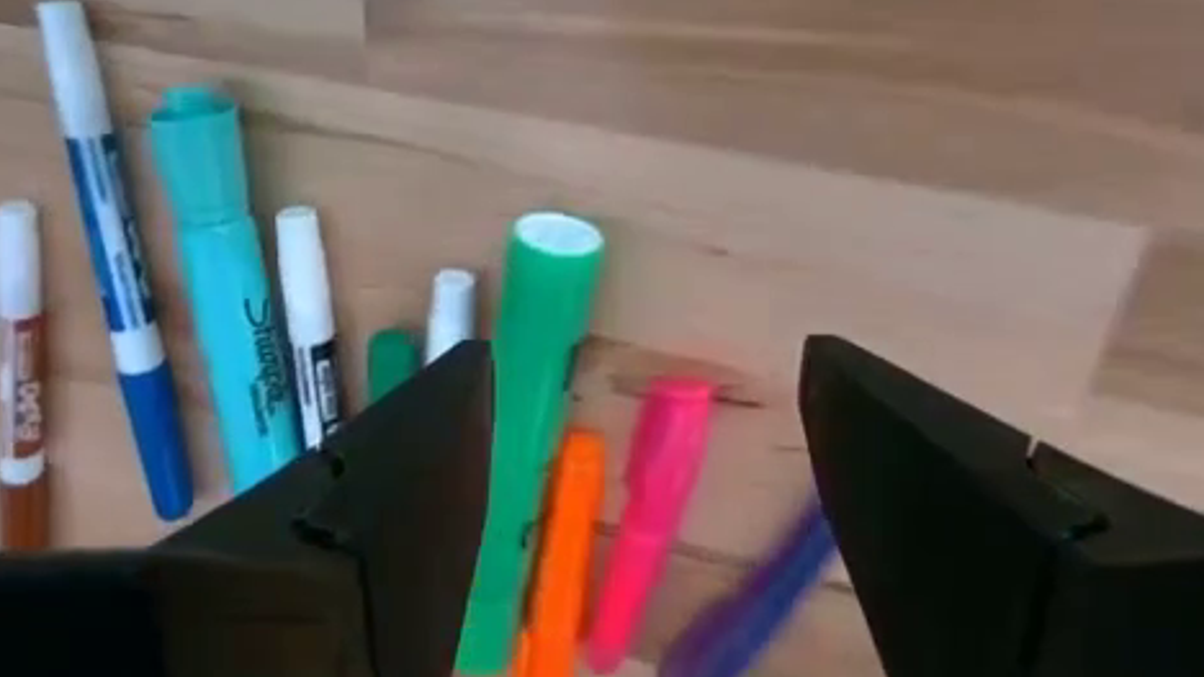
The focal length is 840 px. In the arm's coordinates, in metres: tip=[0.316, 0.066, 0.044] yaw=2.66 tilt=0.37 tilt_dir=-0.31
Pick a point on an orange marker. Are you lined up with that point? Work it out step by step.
Orange marker: at (559, 575)
Spot straight below the gripper: (738, 218)
Offset right in the picture ~ -0.031 m
Offset up in the picture ~ -0.088 m
Picture right, in the arm's axes = (cos(yaw), sin(yaw)) = (cos(2.66), sin(2.66)) = (-0.886, 0.463)
Picture up, in the arm's axes = (-sin(yaw), cos(yaw)) = (-0.463, -0.886)
Move = offset right * picture right + offset up * picture up = -0.031 * (-0.886, 0.463) + (-0.088) * (-0.463, -0.886) = (0.068, 0.064) m
Goal = tip + move = (0.316, 0.066) + (0.068, 0.064) = (0.384, 0.130) m
Length of the move = sqrt(0.068**2 + 0.064**2) = 0.093 m
Lined up (within 0.02 m)? 0.093 >= 0.02, so no
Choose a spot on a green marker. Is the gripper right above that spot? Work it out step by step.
Green marker: at (518, 456)
Spot straight below the gripper: (738, 218)
Offset right in the picture ~ -0.038 m
Offset up in the picture ~ -0.053 m
Picture right, in the arm's axes = (cos(yaw), sin(yaw)) = (cos(2.66), sin(2.66)) = (-0.886, 0.463)
Picture up, in the arm's axes = (-sin(yaw), cos(yaw)) = (-0.463, -0.886)
Move = offset right * picture right + offset up * picture up = -0.038 * (-0.886, 0.463) + (-0.053) * (-0.463, -0.886) = (0.058, 0.029) m
Goal = tip + move = (0.316, 0.066) + (0.058, 0.029) = (0.374, 0.095) m
Length of the move = sqrt(0.058**2 + 0.029**2) = 0.065 m
Lined up (within 0.02 m)? 0.065 >= 0.02, so no
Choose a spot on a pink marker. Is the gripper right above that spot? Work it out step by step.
Pink marker: at (639, 518)
Spot straight below the gripper: (738, 218)
Offset right in the picture ~ -0.013 m
Offset up in the picture ~ -0.068 m
Picture right, in the arm's axes = (cos(yaw), sin(yaw)) = (cos(2.66), sin(2.66)) = (-0.886, 0.463)
Picture up, in the arm's axes = (-sin(yaw), cos(yaw)) = (-0.463, -0.886)
Move = offset right * picture right + offset up * picture up = -0.013 * (-0.886, 0.463) + (-0.068) * (-0.463, -0.886) = (0.043, 0.054) m
Goal = tip + move = (0.316, 0.066) + (0.043, 0.054) = (0.359, 0.120) m
Length of the move = sqrt(0.043**2 + 0.054**2) = 0.069 m
Lined up (within 0.02 m)? 0.069 >= 0.02, so no
